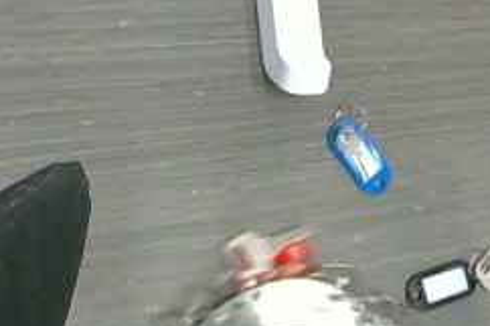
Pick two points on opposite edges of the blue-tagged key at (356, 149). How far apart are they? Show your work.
Actual span ~ 5.1 cm
Endpoints: (336, 118), (384, 191)
Span in pixels = sqrt((384 - 336)**2 + (191 - 118)**2) = 87 px
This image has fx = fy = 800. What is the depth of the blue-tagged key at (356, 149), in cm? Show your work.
Depth = focal length * actual span / span in pixels = 800 * 5.1 / 87 = 46.9 cm
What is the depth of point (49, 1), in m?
0.404
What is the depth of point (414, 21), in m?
0.497
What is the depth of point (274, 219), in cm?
43.1
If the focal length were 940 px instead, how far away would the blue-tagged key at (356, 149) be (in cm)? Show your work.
Depth = focal length * actual span / span in pixels = 940 * 5.1 / 87 = 55.1 cm
